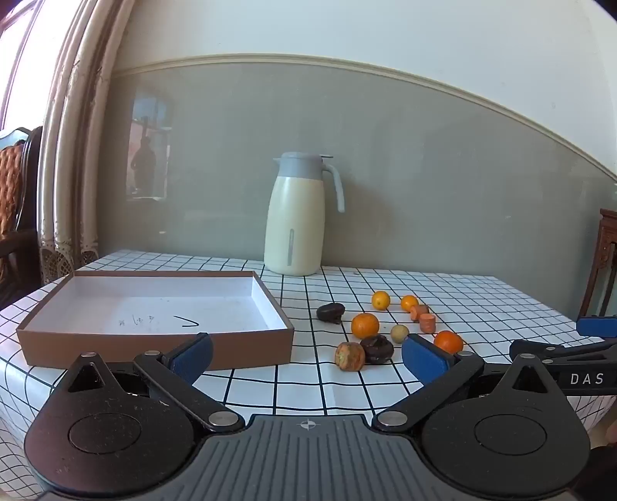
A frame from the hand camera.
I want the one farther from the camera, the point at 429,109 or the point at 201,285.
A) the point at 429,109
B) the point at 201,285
A
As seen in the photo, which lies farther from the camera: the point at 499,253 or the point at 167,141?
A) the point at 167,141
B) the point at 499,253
B
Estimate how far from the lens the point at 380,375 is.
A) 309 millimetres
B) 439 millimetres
A
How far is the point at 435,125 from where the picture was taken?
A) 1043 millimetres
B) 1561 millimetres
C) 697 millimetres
C
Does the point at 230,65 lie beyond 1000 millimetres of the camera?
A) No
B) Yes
A
